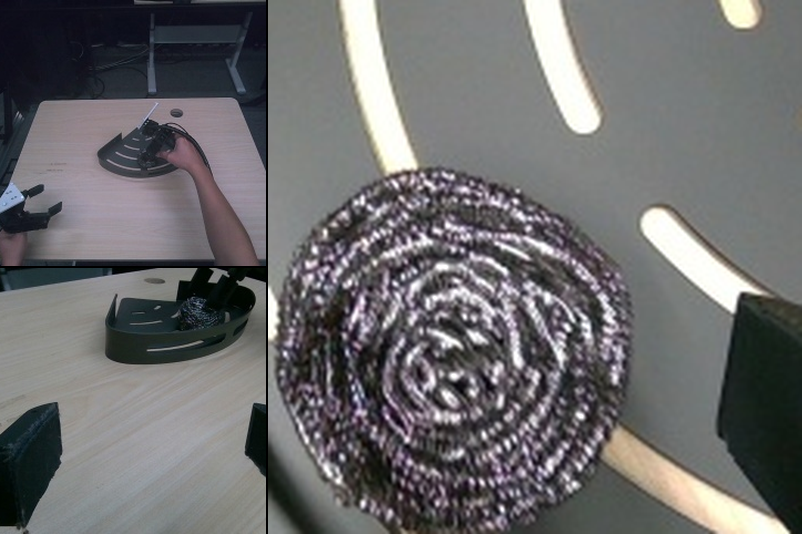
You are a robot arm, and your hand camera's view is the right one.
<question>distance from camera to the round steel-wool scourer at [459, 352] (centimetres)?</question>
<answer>11 cm</answer>
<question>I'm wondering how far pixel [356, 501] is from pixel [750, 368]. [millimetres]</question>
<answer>65 mm</answer>
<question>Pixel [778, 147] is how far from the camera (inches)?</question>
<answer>6 in</answer>
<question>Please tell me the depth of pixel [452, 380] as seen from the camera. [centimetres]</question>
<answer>10 cm</answer>
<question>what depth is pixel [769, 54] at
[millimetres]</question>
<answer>154 mm</answer>
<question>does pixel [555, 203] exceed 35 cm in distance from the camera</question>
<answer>no</answer>
